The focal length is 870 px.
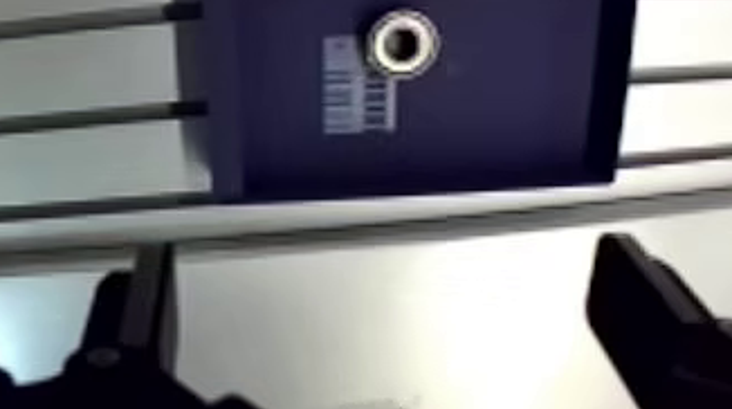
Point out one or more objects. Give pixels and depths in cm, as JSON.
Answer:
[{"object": "small white label", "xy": [349, 86], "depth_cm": 42.2}, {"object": "dark shallow tray", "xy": [537, 91], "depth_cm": 44.0}, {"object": "bearing", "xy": [405, 41], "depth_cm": 41.3}]

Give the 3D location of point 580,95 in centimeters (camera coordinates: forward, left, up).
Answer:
(44.5, -11.4, 5.6)

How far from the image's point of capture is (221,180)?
0.409m

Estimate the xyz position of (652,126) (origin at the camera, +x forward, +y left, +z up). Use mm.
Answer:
(470, -163, 42)

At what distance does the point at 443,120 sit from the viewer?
43.8 centimetres

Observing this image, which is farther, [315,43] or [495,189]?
[495,189]

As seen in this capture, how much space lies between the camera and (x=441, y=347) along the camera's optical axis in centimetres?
50.1

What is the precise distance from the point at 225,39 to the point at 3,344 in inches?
8.70

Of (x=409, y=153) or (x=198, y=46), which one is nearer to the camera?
(x=198, y=46)

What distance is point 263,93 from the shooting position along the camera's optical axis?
416mm

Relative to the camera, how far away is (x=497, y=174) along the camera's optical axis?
45.2cm

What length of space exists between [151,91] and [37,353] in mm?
169

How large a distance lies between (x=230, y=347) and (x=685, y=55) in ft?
0.993

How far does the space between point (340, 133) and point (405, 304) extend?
0.110 metres

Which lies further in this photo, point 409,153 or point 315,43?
point 409,153

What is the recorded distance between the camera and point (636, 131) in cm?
46.9

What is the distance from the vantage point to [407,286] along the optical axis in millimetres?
478

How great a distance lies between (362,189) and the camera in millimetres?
437
